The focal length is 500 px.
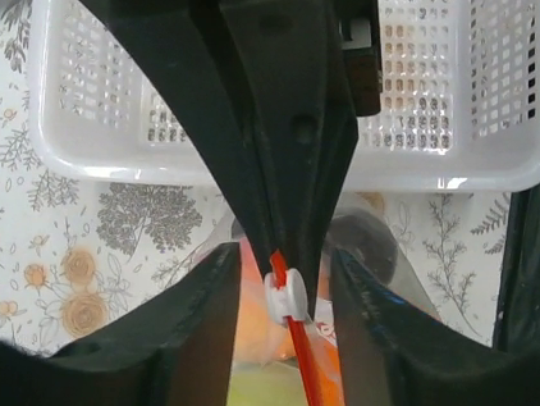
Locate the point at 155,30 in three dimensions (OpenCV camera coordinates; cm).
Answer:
(-2.6, -4.0, 11.6)

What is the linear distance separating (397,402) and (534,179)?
0.935ft

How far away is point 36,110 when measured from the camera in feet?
1.103

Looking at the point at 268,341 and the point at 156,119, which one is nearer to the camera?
the point at 268,341

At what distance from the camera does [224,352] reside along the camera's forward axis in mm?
128

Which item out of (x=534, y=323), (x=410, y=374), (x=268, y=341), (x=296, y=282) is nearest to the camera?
(x=410, y=374)

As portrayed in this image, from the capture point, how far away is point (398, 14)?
0.426 meters

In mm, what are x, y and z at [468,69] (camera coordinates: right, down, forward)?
(168, -112, 414)

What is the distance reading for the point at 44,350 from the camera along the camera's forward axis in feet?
1.402

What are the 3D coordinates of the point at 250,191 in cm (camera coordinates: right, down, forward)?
(-0.6, -0.3, 15.2)

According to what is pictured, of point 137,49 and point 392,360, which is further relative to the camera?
point 137,49

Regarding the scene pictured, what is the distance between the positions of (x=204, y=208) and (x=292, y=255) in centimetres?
27.2

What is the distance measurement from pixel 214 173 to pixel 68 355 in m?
0.088

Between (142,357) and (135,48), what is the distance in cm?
8.0

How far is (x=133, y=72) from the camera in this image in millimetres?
435

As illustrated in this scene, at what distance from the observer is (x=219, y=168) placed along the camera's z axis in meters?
0.151

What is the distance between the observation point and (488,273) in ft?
1.314

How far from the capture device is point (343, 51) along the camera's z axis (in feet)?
0.510

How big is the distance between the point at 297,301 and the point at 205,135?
2.46 inches

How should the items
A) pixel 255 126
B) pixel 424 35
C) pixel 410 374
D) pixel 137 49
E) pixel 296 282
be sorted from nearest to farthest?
1. pixel 410 374
2. pixel 137 49
3. pixel 255 126
4. pixel 296 282
5. pixel 424 35

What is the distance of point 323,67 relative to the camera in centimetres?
12.2

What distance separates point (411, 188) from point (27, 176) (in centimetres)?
32.8

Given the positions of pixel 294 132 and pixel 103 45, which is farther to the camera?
pixel 103 45
